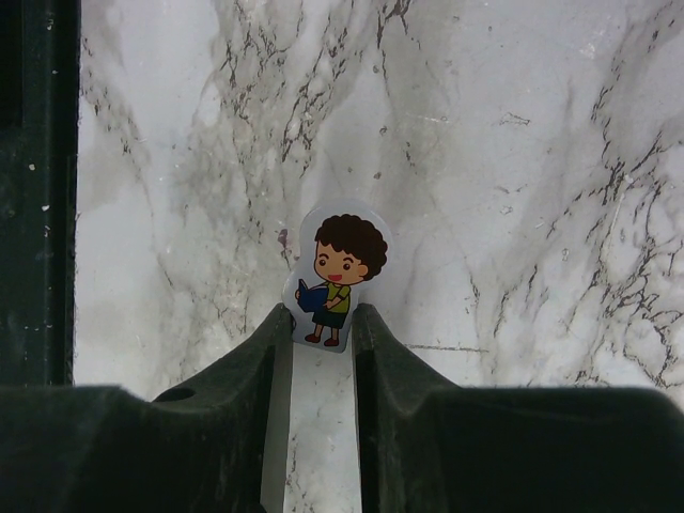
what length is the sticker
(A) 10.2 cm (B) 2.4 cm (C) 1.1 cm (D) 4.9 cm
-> (D) 4.9 cm
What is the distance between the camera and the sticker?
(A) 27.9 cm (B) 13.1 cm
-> (B) 13.1 cm
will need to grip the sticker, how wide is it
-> 2.5 cm
